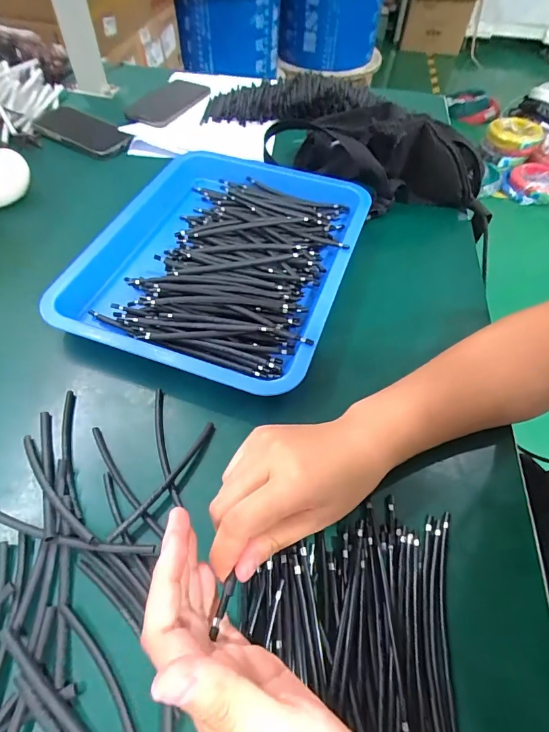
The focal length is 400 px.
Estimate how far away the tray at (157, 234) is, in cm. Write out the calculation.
Endpoints: (54, 281), (310, 366)
Real span: about 30.4 cm
Span in pixels = sqrt((310 - 54)^2 + (366 - 281)^2) = 270 px
Depth = focal length * real span / span in pixels = 400 * 30.4 / 270 = 45.0 cm
